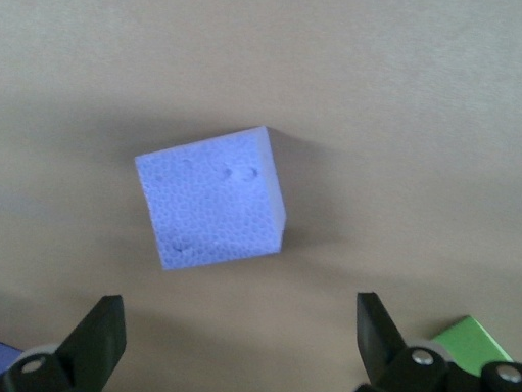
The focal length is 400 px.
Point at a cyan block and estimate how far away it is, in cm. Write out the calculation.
Location: (211, 191)
Edge pixels: (200, 141), (227, 260)
Apparent size = √((227 − 200)² + (260 − 141)²) = 122 px
Actual size ≈ 5.9 cm
Distance from the camera = focal length × actual size / apparent size = 400 × 5.9 / 122 = 19.3 cm
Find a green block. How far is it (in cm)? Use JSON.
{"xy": [466, 340], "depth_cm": 23.3}
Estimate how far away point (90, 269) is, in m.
0.267
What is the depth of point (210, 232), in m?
0.190
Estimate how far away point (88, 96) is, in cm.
24.8
